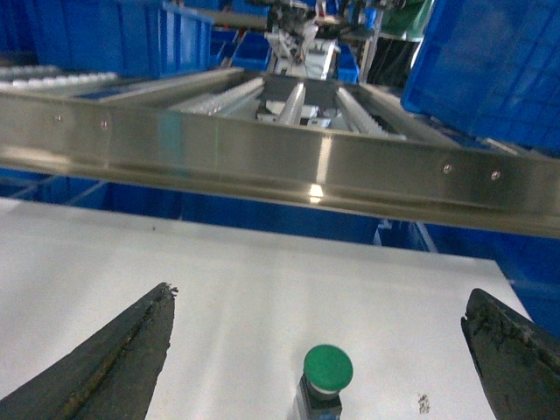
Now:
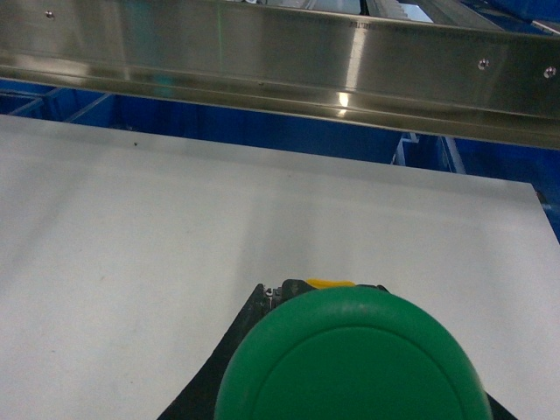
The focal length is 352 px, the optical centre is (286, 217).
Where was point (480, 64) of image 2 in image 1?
[445, 169]
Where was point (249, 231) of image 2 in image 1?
[263, 304]
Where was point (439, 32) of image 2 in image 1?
[413, 146]
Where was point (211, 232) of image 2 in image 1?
[229, 306]
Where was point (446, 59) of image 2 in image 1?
[420, 165]
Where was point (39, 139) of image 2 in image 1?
[65, 224]
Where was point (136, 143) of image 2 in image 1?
[154, 228]
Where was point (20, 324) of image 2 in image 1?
hidden
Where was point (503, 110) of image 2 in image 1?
[466, 202]
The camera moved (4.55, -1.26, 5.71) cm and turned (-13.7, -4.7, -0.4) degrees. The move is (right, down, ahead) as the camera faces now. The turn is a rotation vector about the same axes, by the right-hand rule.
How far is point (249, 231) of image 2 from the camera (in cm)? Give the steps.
In image 1: (263, 304)
Lens distortion: small
Without the rotation = (263, 304) rotated by (13.7, 4.7, 0.4) degrees = (292, 218)
Parallax in x = 292 - 249 = 43 px
Pixels from centre = 292 - 286 = 6 px
Depth = (focal length · move right - pixels from centre · move ahead) / parallax = (352 · 4.55 - 6 · 5.71) / 43 = (1601.6 - 34.26) / 43 = 1567.34 / 43 = 36.4 cm
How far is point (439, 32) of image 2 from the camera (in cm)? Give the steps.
In image 1: (413, 146)
Lens distortion: small
Without the rotation = (413, 146) rotated by (13.7, 4.7, 0.4) degrees = (460, 49)
Parallax in x = 460 - 439 = 21 px
Pixels from centre = 460 - 286 = 174 px
Depth = (focal length · move right - pixels from centre · move ahead) / parallax = (352 · 4.55 - 174 · 5.71) / 21 = (1601.6 - 993.54) / 21 = 608.06 / 21 = 29.0 cm
